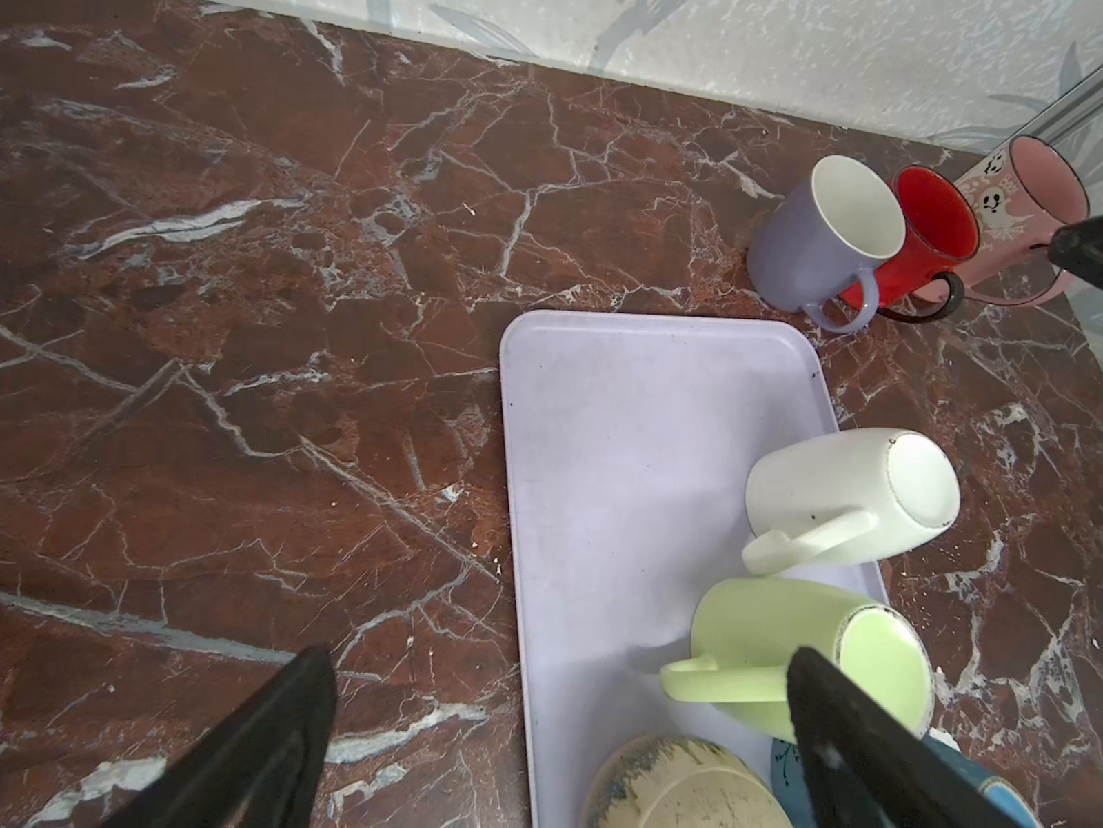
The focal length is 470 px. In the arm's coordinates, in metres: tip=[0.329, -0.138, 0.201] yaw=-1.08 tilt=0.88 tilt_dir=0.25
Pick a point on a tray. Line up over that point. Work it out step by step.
Tray: at (649, 406)
Spot straight below the gripper: (467, 638)
Gap right in the picture ≈ 0.121 m
Gap up in the picture ≈ 0.143 m
Picture right, in the arm's axes = (cos(yaw), sin(yaw)) = (cos(-1.08), sin(-1.08)) = (0.471, -0.882)
Picture up, in the arm's axes = (-sin(yaw), cos(yaw)) = (0.882, 0.471)
Move = gap right * picture right + gap up * picture up = 0.121 * (0.471, -0.882) + 0.143 * (0.882, 0.471) = (0.183, -0.039) m
Target = tip + move = (0.329, -0.138) + (0.183, -0.039) = (0.512, -0.177) m
Distance to move = sqrt(0.183^2 + (-0.039)^2) = 0.187 m
Already lined up (within 0.02 m)? 0.187 >= 0.02, so no
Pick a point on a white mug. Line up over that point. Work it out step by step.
White mug: at (851, 495)
Spot straight below the gripper: (467, 638)
Gap right in the picture ≈ 0.200 m
Gap up in the picture ≈ 0.067 m
Picture right, in the arm's axes = (cos(yaw), sin(yaw)) = (cos(-1.08), sin(-1.08)) = (0.471, -0.882)
Picture up, in the arm's axes = (-sin(yaw), cos(yaw)) = (0.882, 0.471)
Move = gap right * picture right + gap up * picture up = 0.200 * (0.471, -0.882) + 0.067 * (0.882, 0.471) = (0.153, -0.145) m
Target = tip + move = (0.329, -0.138) + (0.153, -0.145) = (0.482, -0.283) m
Distance to move = sqrt(0.153^2 + (-0.145)^2) = 0.211 m
Already lined up (within 0.02 m)? 0.211 >= 0.02, so no
